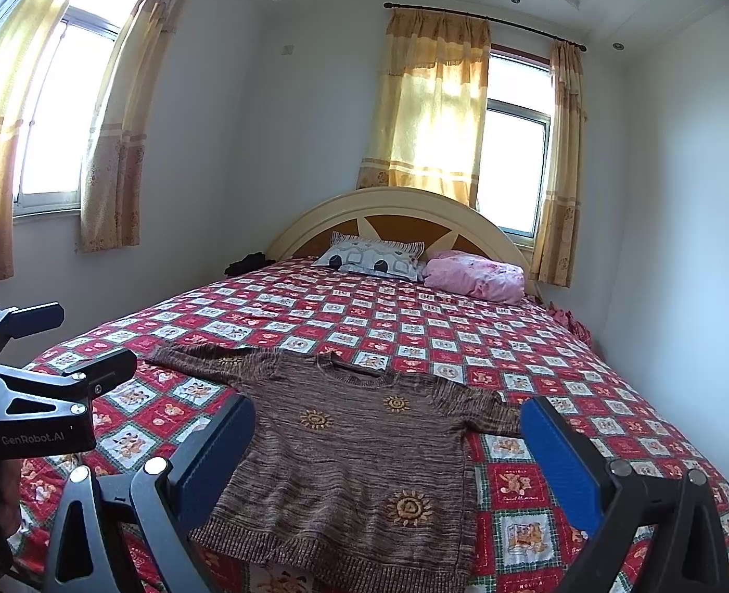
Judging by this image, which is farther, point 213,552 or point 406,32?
point 406,32

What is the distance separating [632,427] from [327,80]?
252.3 cm

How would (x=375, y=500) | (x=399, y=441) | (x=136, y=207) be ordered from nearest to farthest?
(x=375, y=500) < (x=399, y=441) < (x=136, y=207)

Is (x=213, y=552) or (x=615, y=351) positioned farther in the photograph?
(x=615, y=351)

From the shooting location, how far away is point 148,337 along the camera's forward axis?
67.4 cm

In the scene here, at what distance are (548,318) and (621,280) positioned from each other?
98.8 cm

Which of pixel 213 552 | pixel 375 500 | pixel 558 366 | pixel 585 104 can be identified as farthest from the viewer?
pixel 585 104

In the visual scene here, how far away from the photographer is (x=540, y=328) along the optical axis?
3.929 feet

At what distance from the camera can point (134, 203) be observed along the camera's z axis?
1.310 metres

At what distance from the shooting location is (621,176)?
5.445ft

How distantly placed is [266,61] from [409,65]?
3.733ft

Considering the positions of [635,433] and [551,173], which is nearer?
[635,433]

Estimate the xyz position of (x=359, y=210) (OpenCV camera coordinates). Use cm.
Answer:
(-3.8, -56.2, 203.0)

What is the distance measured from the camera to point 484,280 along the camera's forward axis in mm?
1579

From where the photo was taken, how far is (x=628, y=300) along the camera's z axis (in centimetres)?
163.1

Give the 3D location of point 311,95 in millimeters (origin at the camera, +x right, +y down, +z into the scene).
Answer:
(-409, -1458, 1972)

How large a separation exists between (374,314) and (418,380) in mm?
496

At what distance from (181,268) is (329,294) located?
1261mm

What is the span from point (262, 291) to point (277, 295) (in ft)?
0.272

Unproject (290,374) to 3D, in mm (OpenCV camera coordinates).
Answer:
(-153, 158, 632)

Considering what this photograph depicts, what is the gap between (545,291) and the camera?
1929mm

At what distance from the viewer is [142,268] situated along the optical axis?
4.988 feet

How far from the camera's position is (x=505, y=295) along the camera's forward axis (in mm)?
1536
